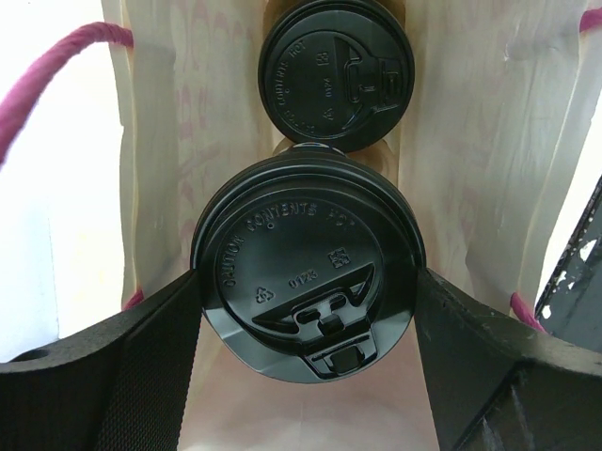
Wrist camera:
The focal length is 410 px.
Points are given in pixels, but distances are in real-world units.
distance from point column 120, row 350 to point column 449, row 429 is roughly 86 mm
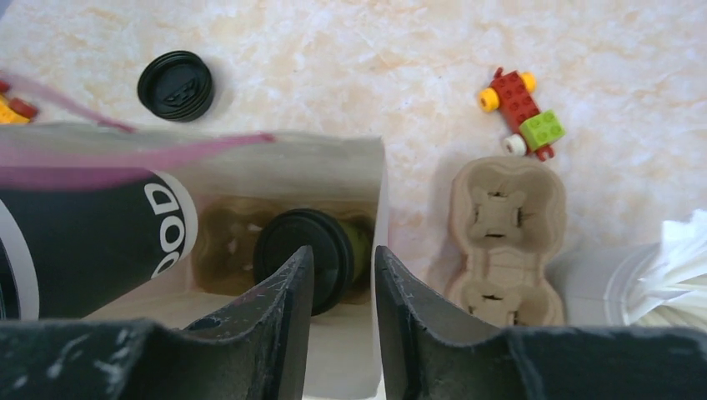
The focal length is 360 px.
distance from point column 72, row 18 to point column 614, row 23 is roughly 748 mm
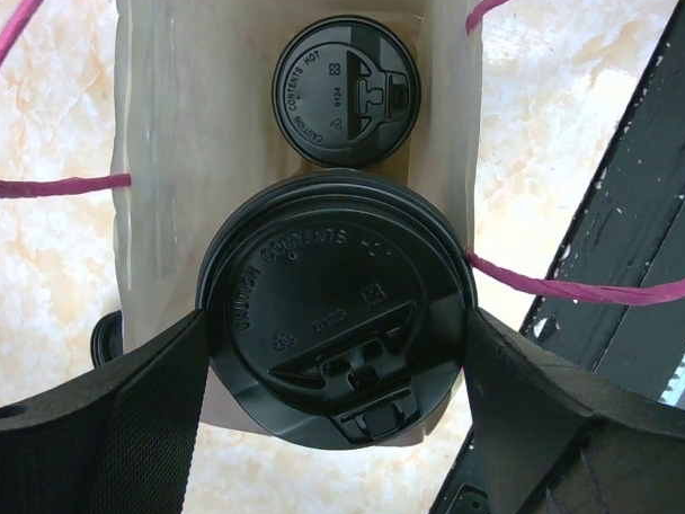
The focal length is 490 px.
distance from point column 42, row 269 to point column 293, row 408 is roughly 468 mm
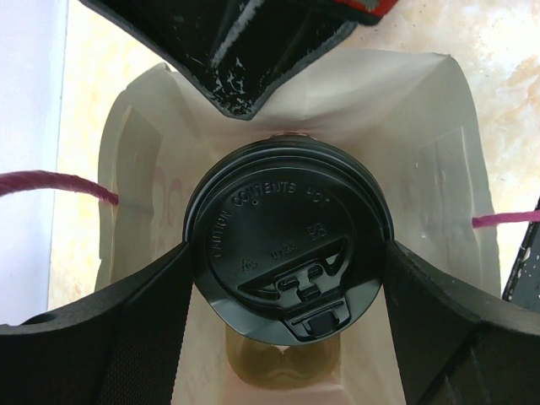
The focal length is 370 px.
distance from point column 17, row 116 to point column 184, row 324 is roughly 661 mm
